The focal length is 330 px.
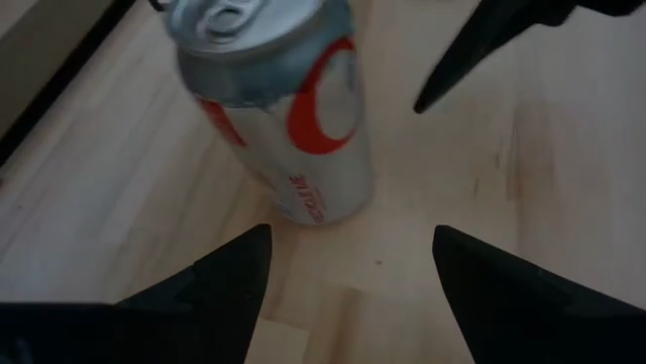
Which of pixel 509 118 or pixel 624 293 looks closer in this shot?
pixel 624 293

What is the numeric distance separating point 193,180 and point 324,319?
132mm

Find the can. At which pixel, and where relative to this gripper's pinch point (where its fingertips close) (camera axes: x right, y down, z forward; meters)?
[278, 111], offset (-0.026, -0.043, -0.002)

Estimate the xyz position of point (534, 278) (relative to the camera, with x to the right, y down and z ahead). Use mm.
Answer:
(44, 20, 68)

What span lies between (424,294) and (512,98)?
14.1 cm

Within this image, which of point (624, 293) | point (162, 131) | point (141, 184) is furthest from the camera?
point (162, 131)

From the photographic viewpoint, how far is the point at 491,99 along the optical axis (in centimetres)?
21.4

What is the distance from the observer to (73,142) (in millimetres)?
274

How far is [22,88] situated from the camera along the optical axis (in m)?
0.292

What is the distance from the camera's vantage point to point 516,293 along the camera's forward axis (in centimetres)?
6.7

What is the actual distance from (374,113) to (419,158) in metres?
0.047

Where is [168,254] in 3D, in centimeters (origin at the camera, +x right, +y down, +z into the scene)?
(-9.8, 4.3, 20.3)

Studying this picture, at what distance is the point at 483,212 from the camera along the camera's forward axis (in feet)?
0.587

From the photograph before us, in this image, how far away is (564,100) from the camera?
204 mm

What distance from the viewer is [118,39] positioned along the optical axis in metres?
0.341

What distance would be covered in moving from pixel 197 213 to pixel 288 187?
95 millimetres

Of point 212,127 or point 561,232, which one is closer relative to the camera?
point 561,232

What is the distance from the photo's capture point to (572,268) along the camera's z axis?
0.157 meters
